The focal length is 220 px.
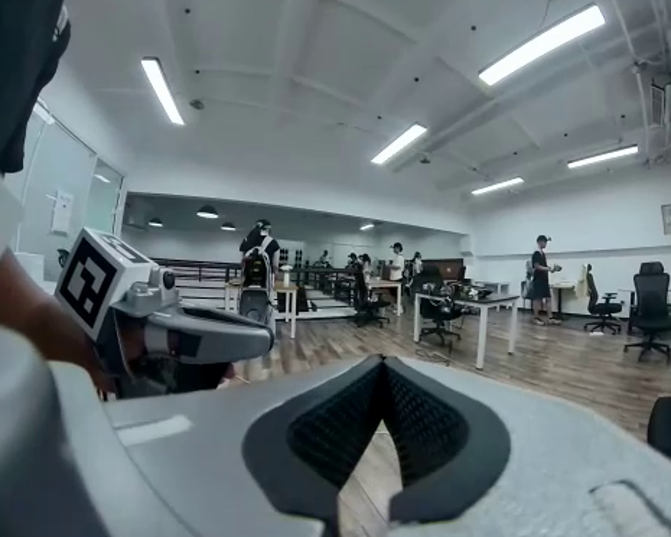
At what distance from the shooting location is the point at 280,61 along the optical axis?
222.2cm

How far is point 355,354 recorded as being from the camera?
2.633 metres

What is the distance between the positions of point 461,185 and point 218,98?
5.297 m

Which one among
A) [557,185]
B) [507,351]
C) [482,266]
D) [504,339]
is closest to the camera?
[507,351]

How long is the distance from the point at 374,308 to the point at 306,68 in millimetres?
3982

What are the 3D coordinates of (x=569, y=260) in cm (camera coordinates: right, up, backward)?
(495.7, 8.4, -300.2)

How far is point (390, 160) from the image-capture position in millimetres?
4390

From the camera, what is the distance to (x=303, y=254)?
238.42 inches

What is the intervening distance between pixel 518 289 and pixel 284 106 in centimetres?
652.3

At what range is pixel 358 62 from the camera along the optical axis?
2135 mm

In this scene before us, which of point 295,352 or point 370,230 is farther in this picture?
point 370,230

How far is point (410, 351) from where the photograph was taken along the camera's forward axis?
8.533 feet

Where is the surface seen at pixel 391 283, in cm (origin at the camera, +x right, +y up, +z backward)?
(116.8, -32.8, -443.5)

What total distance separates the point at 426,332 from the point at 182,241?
6.040 metres

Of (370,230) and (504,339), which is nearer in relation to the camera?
(504,339)

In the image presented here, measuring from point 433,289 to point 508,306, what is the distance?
3909 millimetres

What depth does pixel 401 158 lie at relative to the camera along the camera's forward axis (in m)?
4.161

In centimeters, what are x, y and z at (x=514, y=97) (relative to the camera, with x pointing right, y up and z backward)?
(229.0, 233.2, -176.6)

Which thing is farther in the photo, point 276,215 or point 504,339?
point 276,215

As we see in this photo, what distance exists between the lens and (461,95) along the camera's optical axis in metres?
2.231

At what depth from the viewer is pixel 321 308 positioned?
4873mm

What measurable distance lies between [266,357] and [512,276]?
5708mm

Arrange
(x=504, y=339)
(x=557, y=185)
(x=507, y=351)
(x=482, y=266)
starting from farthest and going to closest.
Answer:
(x=482, y=266) → (x=557, y=185) → (x=504, y=339) → (x=507, y=351)
